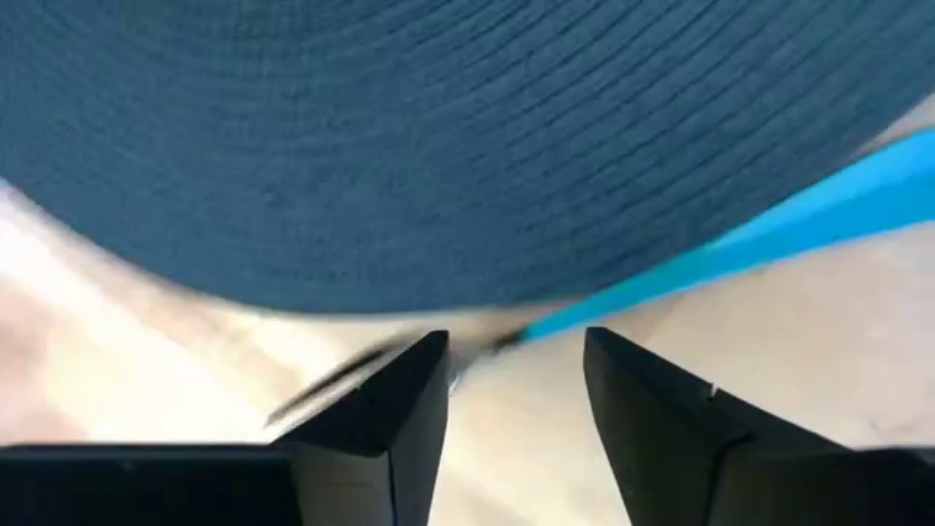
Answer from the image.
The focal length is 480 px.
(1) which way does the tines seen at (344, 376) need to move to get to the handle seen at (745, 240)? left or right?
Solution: right
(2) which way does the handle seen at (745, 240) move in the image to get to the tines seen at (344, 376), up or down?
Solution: down
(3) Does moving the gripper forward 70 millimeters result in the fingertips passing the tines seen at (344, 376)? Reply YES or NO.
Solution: YES
